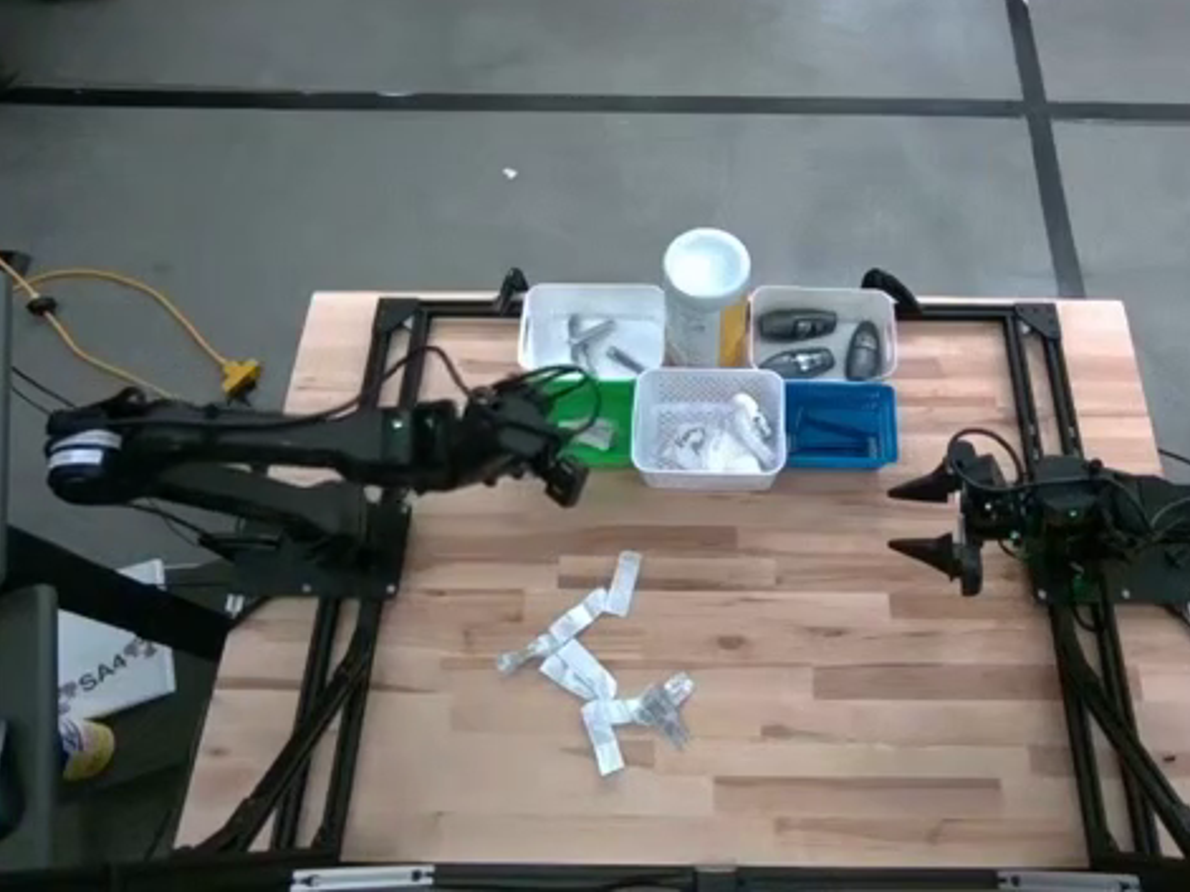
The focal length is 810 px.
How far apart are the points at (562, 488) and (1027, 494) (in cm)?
51.3
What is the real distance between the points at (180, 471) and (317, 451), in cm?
14.9
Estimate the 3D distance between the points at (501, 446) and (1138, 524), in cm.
66.0
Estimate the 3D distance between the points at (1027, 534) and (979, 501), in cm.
8.7
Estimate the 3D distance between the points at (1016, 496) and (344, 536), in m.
0.751
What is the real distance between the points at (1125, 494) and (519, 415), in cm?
64.2
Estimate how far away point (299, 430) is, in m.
0.737
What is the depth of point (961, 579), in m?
0.858
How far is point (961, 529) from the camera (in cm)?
90.7
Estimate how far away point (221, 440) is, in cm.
70.0
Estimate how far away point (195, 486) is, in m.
0.776
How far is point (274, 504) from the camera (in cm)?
84.8
